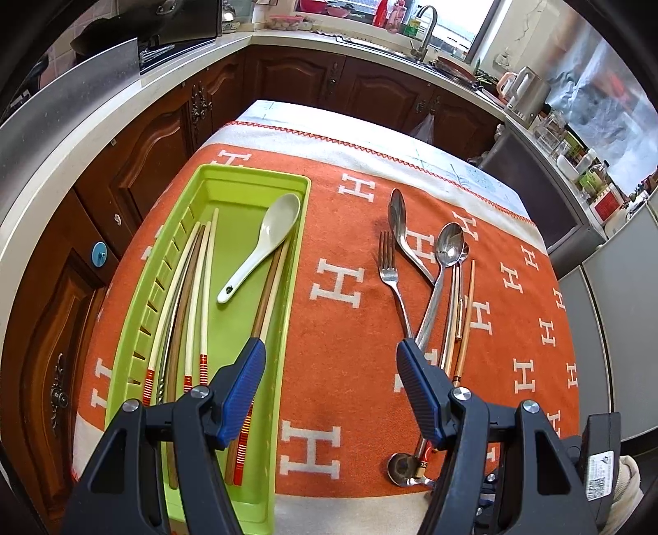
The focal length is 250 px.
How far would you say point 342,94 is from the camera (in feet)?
2.547

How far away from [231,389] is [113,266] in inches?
15.03

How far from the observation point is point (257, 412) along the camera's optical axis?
166mm

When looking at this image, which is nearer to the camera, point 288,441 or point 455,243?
point 288,441

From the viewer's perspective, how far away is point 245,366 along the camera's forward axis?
92 mm

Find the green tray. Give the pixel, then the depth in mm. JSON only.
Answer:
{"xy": [247, 181], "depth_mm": 237}

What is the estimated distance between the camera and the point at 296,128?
0.373 meters

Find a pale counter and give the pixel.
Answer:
[103, 111]

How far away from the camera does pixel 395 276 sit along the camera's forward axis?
10.13 inches

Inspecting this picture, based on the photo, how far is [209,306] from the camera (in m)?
0.198

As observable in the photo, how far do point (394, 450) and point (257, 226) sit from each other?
0.811 feet

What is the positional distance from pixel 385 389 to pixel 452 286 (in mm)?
146

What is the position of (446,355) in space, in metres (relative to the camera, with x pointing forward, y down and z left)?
(0.224, 0.076, -0.118)

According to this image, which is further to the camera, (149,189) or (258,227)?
(149,189)

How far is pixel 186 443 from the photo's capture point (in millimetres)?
50

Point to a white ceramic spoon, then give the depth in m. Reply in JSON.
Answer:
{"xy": [263, 247], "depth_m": 0.226}

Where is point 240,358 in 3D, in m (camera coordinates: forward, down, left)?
(0.097, 0.033, 0.036)

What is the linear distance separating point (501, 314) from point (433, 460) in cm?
20.3

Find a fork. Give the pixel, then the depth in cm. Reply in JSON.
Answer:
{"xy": [391, 276], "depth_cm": 25.6}

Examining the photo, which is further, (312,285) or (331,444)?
(312,285)

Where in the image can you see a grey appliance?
(535,173)

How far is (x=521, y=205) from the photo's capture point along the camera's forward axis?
47.1 cm
